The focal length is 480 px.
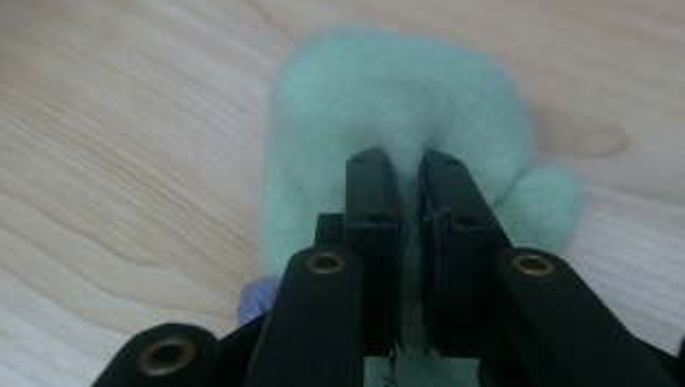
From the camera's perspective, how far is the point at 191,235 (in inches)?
5.53

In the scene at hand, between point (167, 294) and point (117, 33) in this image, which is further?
point (117, 33)

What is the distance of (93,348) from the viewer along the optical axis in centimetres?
13.2

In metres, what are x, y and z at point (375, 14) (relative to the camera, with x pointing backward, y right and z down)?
(-0.163, 0.012, -0.063)

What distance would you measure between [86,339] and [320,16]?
0.124 m

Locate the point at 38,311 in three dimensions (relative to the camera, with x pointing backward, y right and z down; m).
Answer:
(-0.136, -0.085, 0.033)

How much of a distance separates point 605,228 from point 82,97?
169mm

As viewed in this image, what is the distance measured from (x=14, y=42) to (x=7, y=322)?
101mm

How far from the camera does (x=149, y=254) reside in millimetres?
139

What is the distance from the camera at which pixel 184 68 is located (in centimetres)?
16.1

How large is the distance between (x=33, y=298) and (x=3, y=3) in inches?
4.64

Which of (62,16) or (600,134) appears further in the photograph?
(62,16)

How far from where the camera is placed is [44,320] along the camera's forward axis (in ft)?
0.444

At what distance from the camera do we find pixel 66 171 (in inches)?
5.96

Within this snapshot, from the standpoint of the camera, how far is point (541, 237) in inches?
4.47

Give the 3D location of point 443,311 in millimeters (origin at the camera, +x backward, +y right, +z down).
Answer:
(-75, 16, 18)

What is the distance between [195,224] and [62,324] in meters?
0.044

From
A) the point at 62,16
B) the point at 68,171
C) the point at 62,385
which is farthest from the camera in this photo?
the point at 62,16

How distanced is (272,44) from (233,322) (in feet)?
0.302

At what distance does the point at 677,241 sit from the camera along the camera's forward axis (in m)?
0.128

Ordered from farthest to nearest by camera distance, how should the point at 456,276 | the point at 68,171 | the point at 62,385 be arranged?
the point at 68,171 → the point at 62,385 → the point at 456,276

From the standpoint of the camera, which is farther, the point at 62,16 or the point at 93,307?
the point at 62,16

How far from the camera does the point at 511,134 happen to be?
0.389ft
